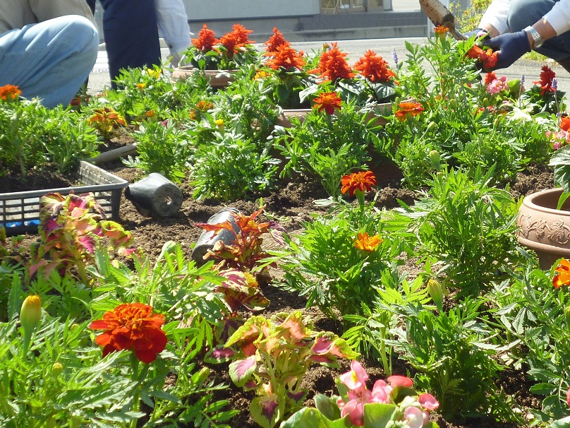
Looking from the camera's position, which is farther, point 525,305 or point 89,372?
point 525,305

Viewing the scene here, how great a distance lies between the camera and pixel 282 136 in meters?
3.39

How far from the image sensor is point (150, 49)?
5.41 meters

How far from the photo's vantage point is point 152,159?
357 cm

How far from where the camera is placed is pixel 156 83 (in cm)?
440

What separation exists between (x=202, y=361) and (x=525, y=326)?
0.60 m

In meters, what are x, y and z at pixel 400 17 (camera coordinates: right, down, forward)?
(2.89, -4.92, 22.74)

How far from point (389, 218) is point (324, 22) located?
19709 millimetres

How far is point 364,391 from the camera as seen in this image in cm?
140

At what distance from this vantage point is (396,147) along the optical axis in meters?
3.45

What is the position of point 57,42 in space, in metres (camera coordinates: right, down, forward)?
(-0.99, -0.74, 3.95)

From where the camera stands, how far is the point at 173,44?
5.18 m

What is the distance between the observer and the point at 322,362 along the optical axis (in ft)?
5.44

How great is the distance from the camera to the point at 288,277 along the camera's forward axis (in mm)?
2020

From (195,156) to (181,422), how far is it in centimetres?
211

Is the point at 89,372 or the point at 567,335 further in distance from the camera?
the point at 567,335

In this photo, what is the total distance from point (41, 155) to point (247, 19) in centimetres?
1790

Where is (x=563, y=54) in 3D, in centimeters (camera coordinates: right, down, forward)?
(130, -75, 426)

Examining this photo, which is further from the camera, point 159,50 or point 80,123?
point 159,50

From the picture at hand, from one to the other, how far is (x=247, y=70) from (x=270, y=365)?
7.79 ft

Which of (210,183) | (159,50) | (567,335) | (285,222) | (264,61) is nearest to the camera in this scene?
(567,335)

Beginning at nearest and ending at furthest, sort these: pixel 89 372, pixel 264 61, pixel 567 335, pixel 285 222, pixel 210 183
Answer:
pixel 89 372, pixel 567 335, pixel 285 222, pixel 210 183, pixel 264 61

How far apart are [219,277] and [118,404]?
13.0 inches
